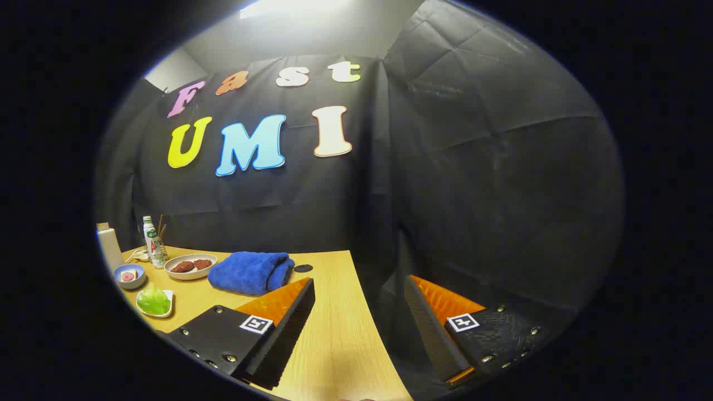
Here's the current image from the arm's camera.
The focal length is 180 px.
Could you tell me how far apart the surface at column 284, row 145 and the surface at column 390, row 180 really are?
0.426 m
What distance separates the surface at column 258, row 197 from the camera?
0.620 m
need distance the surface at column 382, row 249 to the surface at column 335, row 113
0.629 m
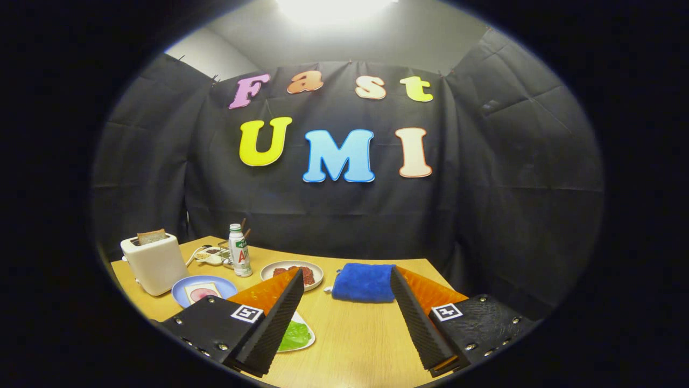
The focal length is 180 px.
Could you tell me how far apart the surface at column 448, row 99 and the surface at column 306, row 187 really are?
0.800 m
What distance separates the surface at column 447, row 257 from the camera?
0.645 m
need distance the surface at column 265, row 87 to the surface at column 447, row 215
1.122 m
